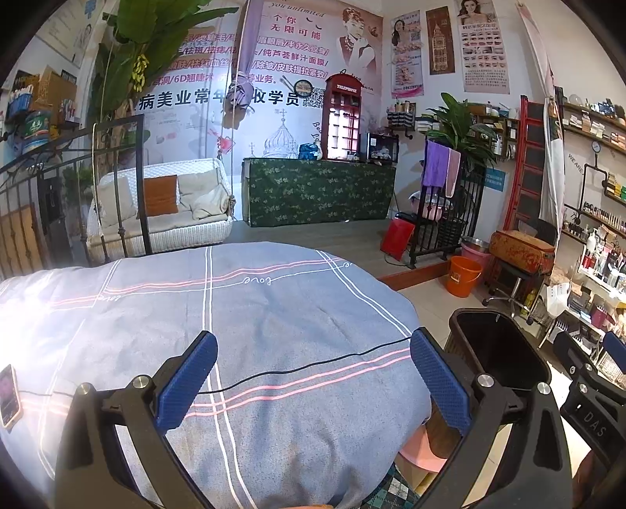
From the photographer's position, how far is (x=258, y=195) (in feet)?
7.697

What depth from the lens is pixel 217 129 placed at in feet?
7.232

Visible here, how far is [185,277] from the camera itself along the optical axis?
50.2 cm

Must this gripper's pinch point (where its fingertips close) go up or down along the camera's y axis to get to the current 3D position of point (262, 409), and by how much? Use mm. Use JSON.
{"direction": "down", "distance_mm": 129}

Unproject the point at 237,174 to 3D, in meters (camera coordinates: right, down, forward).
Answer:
(-0.887, -1.019, 2.532)

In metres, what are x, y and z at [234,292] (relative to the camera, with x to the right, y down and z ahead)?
(-0.162, 0.058, 0.466)

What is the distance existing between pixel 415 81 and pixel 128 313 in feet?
11.446

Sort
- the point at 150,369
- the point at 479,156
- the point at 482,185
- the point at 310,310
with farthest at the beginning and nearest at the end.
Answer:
the point at 482,185 → the point at 479,156 → the point at 310,310 → the point at 150,369

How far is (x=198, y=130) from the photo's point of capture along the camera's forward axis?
2.115 meters

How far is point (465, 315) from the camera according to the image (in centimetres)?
50.0

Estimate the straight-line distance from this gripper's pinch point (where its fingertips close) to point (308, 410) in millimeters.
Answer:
172

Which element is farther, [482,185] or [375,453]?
[482,185]

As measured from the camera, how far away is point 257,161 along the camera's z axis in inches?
86.76

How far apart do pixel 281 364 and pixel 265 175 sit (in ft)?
7.494

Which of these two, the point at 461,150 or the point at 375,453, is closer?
the point at 375,453

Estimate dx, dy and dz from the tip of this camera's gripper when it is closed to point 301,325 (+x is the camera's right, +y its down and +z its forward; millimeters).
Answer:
(-21, 66, 256)

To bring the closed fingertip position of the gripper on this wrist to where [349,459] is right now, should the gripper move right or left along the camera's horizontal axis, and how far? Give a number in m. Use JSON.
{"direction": "right", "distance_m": 0.037}

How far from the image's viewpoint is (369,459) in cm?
19.3

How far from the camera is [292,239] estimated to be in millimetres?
2192

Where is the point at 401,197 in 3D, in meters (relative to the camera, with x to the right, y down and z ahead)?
(1.136, -0.860, 2.909)

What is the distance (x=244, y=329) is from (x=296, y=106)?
2894 millimetres

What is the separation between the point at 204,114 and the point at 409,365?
2.842 metres

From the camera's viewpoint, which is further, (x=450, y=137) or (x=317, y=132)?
(x=317, y=132)

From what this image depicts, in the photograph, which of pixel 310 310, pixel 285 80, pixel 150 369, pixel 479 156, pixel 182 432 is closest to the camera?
pixel 182 432

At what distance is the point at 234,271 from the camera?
0.543 m

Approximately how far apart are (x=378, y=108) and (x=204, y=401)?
3733 mm

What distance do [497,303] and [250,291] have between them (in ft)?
6.477
